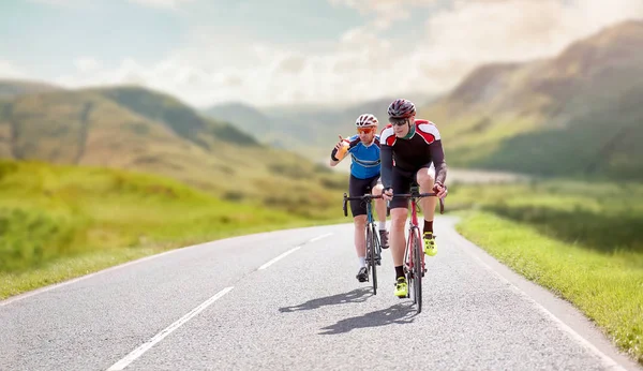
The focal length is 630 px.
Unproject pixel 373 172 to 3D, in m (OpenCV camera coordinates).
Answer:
(0.83, -0.21, 9.94)

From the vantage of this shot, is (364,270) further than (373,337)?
Yes

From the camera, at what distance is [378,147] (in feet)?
31.4

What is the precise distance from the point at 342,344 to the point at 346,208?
3.54 meters

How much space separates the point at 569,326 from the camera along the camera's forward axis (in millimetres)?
6883

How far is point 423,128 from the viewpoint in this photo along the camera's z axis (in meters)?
7.73

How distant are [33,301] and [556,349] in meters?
7.85

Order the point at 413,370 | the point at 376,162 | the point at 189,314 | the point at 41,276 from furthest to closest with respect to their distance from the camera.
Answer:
the point at 41,276
the point at 376,162
the point at 189,314
the point at 413,370

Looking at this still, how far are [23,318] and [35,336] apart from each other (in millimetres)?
1286

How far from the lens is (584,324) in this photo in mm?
7020

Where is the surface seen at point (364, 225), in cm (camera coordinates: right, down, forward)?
(69, 64, 1001)

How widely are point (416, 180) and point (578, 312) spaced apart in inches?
100

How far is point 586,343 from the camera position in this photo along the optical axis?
613 centimetres

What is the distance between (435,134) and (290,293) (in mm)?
3469

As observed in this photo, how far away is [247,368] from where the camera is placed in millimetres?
5723

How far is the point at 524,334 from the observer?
21.5ft

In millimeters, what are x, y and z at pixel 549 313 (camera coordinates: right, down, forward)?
(2732, 1536, 7500)

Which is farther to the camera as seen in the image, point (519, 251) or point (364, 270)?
point (519, 251)

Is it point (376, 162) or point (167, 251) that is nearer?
point (376, 162)

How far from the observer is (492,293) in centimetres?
891

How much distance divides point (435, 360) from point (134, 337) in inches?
137

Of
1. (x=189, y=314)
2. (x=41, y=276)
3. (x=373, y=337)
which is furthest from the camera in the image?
(x=41, y=276)

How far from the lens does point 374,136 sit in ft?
30.8
